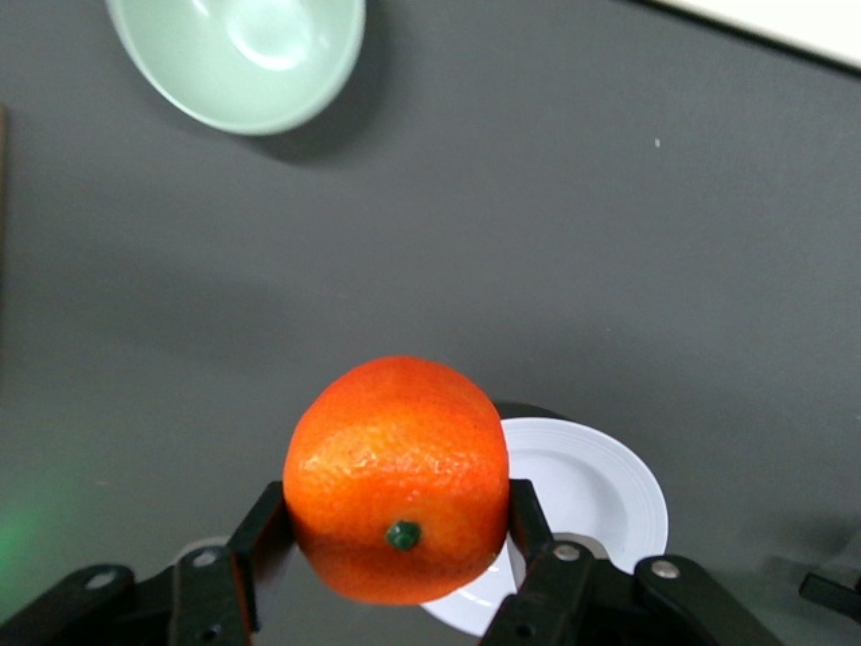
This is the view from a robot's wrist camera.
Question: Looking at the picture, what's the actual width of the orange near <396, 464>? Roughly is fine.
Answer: 6 centimeters

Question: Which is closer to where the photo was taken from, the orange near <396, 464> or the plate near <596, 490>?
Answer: the orange

